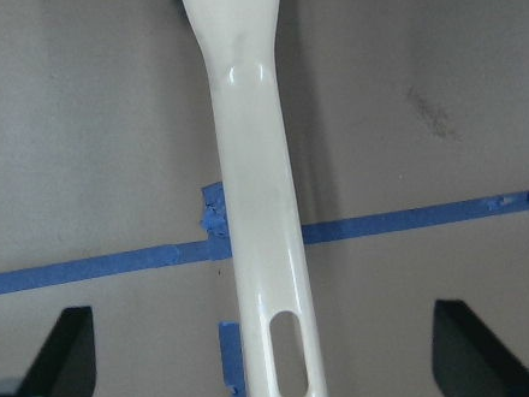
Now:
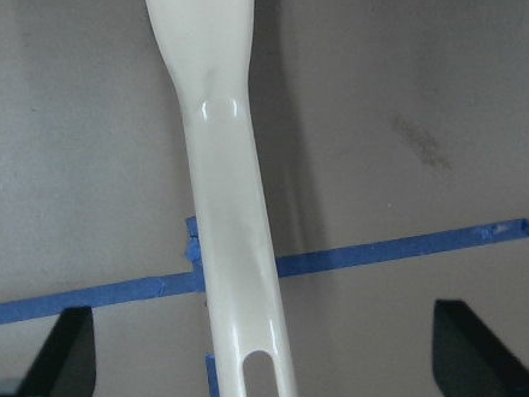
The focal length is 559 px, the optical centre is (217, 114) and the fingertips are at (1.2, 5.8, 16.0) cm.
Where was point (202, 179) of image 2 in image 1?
[230, 143]
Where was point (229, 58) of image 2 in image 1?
[257, 24]
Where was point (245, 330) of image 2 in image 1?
[272, 291]
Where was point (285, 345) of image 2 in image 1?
[310, 307]
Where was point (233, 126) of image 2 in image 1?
[261, 91]
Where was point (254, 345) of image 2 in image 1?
[280, 306]
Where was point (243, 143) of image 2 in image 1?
[270, 108]
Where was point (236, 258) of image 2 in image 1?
[263, 220]
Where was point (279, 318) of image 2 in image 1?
[304, 279]
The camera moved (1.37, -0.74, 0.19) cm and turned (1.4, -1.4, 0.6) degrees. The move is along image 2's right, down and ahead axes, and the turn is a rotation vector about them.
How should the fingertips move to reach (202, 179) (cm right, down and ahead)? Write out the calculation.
Same point in image 1: (230, 143)
Lens distortion: small
With the camera's turn undone = (230, 143) rotated by (-1.4, 1.4, -0.6) degrees = (244, 157)
Shift in x = 244 - 202 = 42 px
Pixels from centre = 244 - 217 = 27 px
Depth = (focal length * move right - pixels from centre * move ahead) / shift = (559 * 1.37 - 27 * 0.19) / 42 = (765.83 - 5.13) / 42 = 760.7 / 42 = 18.1 cm
Right of the camera = (x - centre x) * depth / focal length = (202 - 217) * 18.1 / 559 = -0.5 cm
Down from the camera = (y - centre y) * depth / focal length = (179 - 114) * 18.1 / 559 = 2.1 cm
From the fingertips = (right, down, depth) - fingertips = (-0.5, 2.1, 18.1) - (1.2, 5.8, 16.0) = (-1.7, -3.7, 2.1) cm
Between the fingers? no
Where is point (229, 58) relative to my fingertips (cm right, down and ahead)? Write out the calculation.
Same point in image 1: (257, 24)
Lens distortion: small
With the camera's turn undone = (257, 24) rotated by (-1.4, 1.4, -0.6) degrees = (270, 37)
Shift in x = 270 - 229 = 41 px
Pixels from centre = 270 - 217 = 53 px
Depth = (focal length * move right - pixels from centre * move ahead) / shift = (559 * 1.37 - 53 * 0.19) / 41 = (765.83 - 10.07) / 41 = 755.76 / 41 = 18.4 cm
Right of the camera = (x - centre x) * depth / focal length = (229 - 217) * 18.4 / 559 = 0.4 cm
Down from the camera = (y - centre y) * depth / focal length = (58 - 114) * 18.4 / 559 = -1.8 cm
From the fingertips = (right, down, depth) - fingertips = (0.4, -1.8, 18.4) - (1.2, 5.8, 16.0) = (-0.8, -7.6, 2.4) cm
Between the fingers? no
